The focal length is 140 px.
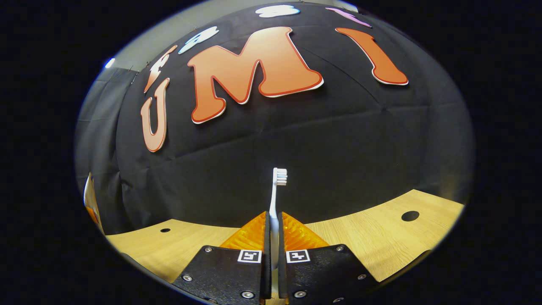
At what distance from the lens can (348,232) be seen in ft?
0.785

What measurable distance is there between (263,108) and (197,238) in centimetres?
45.9

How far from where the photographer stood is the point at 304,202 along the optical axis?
0.308m

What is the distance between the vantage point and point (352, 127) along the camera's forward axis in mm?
246

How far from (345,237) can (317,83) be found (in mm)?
387

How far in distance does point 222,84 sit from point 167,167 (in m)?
0.350

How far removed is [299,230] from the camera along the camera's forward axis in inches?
3.87

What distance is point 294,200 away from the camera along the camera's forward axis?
0.311m

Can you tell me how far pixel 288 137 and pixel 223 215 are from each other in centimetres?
31.9

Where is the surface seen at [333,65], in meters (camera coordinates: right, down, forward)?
(0.138, -0.230, 0.216)

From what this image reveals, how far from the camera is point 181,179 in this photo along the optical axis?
0.360m

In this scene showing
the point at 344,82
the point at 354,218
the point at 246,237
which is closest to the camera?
the point at 246,237

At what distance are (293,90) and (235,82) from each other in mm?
133

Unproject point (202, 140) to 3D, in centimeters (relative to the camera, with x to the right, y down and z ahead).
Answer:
(-17.8, -4.5, 31.3)

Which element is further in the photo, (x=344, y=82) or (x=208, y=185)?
(x=208, y=185)

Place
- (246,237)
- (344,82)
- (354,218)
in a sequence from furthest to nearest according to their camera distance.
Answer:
(354,218)
(344,82)
(246,237)

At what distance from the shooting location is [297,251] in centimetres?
6.2

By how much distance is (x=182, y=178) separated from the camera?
359mm

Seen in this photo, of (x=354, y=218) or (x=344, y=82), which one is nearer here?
(x=344, y=82)

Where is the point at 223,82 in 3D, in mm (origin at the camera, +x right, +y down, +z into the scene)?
(-116, -200, 266)

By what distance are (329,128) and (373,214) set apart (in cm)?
29.4

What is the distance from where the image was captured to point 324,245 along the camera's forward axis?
71 millimetres

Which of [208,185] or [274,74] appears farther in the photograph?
[208,185]
